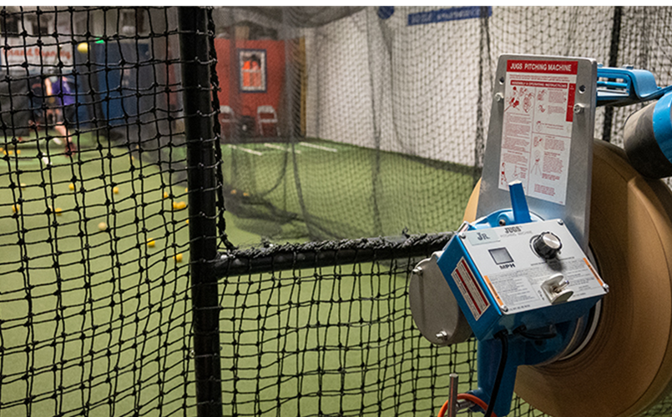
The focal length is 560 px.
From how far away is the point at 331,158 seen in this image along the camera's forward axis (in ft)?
23.0

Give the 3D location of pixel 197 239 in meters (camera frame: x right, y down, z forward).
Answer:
(-0.30, 0.07, 1.23)

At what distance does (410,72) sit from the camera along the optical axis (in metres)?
7.09

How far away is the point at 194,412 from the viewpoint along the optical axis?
2240mm

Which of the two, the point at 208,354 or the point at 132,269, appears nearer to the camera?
the point at 208,354

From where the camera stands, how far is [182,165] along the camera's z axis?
6000mm

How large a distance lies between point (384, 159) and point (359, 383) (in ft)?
14.2

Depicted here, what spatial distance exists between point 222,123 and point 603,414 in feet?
14.7

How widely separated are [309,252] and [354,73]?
6156 mm

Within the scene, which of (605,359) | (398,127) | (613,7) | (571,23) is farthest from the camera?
(398,127)

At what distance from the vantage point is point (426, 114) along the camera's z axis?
7.02 meters

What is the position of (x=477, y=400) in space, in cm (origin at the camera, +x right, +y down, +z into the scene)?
(27, 37, 107)

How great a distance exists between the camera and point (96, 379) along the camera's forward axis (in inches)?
100

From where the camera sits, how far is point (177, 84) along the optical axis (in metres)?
1.26

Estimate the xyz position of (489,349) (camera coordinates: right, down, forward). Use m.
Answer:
(0.29, 0.26, 1.04)

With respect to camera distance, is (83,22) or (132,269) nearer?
(132,269)

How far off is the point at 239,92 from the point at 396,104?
192cm

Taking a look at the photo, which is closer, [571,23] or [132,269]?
[132,269]

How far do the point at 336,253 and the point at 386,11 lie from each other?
14.6ft

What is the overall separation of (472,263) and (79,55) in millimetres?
9927

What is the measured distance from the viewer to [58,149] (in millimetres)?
9023

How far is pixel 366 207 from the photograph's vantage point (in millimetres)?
5082

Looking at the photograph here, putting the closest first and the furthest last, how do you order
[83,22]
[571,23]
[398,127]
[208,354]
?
[208,354] → [571,23] → [398,127] → [83,22]
